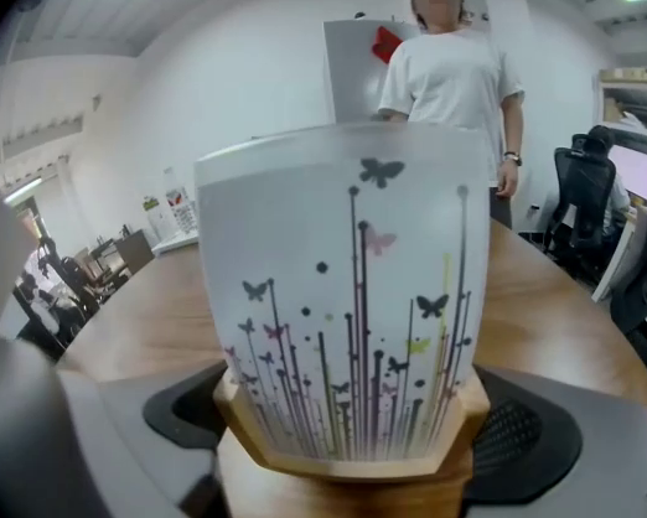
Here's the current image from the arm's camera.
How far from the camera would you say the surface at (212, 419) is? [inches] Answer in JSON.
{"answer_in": 2.6}

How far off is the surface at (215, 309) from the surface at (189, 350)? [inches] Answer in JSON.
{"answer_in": 7.3}

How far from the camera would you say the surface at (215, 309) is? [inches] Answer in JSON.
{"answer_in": 2.6}

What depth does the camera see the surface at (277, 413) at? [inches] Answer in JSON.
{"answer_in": 2.8}

